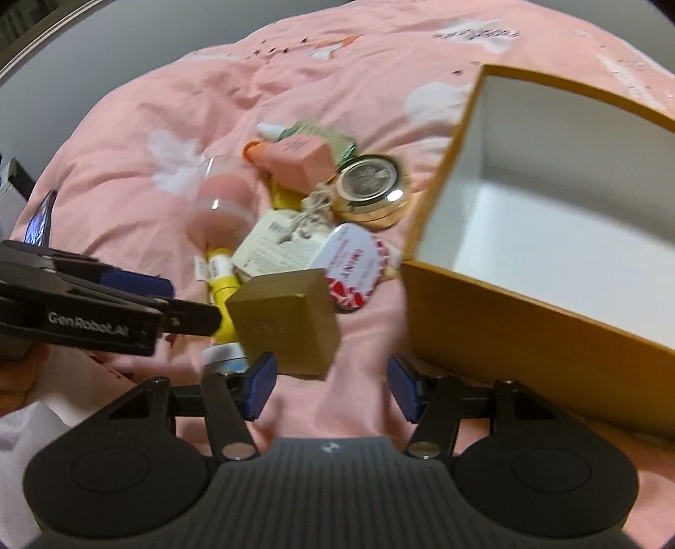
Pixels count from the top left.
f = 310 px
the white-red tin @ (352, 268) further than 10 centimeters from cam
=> Yep
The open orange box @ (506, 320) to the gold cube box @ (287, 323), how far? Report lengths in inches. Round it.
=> 5 inches
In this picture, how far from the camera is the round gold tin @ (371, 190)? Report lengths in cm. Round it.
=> 26 centimeters
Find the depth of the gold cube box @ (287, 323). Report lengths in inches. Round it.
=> 8 inches
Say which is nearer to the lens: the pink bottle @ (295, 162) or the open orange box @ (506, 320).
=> The open orange box
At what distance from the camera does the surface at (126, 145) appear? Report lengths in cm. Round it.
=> 25 centimeters
